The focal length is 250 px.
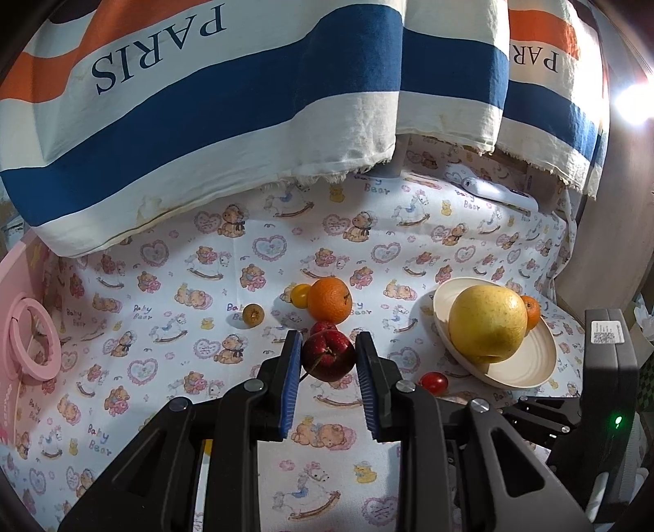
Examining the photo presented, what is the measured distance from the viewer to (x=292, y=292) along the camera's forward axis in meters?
0.280

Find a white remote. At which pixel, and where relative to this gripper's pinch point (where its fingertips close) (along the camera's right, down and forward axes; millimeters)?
(501, 194), offset (240, -141, 138)

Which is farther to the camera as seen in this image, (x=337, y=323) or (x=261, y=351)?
(x=337, y=323)

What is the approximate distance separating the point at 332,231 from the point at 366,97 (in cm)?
15.8

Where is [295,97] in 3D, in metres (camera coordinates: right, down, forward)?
(-0.020, -0.118, 0.138)

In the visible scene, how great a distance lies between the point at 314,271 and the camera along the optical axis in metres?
0.289

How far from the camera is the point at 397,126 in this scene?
188 mm

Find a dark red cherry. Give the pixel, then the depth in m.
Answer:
[328, 355], 0.113 m

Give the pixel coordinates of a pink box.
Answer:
(25, 327)

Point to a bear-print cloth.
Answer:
(164, 287)

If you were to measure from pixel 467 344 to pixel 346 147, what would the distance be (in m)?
0.192

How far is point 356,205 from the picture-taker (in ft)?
0.805

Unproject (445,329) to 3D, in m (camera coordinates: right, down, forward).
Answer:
(0.131, 0.061, 0.246)

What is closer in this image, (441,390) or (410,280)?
(441,390)

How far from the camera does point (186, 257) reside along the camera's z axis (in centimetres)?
24.5

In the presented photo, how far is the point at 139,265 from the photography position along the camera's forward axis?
0.228 meters

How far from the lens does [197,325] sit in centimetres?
24.6

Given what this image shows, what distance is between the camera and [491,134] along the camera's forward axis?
165 mm

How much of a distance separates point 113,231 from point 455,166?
463 mm

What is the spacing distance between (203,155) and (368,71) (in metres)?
0.128

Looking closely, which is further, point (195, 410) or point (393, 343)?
point (393, 343)
